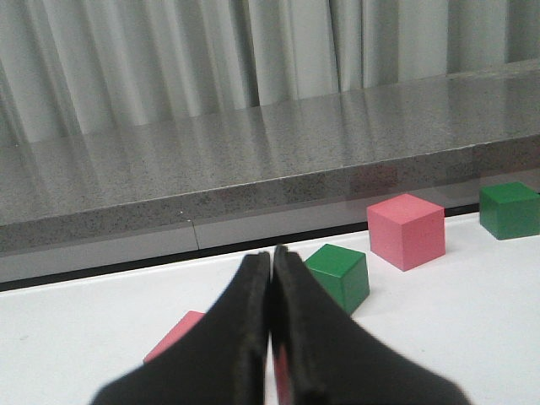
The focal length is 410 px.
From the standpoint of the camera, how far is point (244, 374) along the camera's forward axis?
6.4cm

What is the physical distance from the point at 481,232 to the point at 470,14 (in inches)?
33.20

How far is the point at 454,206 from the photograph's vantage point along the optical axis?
1.838 feet

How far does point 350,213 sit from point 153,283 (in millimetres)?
274

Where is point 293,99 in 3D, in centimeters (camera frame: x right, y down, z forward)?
(6.2, -23.0, 113.7)

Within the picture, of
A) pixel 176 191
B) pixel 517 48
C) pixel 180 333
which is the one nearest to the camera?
pixel 180 333

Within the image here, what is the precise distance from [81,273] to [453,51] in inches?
41.76

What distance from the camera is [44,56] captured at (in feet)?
3.56

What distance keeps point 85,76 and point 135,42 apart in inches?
6.31

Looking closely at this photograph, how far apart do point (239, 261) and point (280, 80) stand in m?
0.70

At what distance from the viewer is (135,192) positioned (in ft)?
1.87

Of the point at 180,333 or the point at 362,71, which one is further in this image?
the point at 362,71

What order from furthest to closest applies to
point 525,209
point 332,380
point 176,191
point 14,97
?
point 14,97 > point 176,191 > point 525,209 > point 332,380

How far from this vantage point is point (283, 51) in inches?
43.52

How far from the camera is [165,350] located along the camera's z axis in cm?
7.1

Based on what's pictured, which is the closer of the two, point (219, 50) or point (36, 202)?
point (36, 202)

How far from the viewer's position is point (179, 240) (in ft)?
1.86

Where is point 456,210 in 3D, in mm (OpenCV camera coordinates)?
(252, 36, 565)

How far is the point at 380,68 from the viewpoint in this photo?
111.7cm

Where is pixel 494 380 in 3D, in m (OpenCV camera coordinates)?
(0.170, 0.149, 0.317)

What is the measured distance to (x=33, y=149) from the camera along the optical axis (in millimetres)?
1066

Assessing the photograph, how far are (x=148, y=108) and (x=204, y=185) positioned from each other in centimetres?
64.8
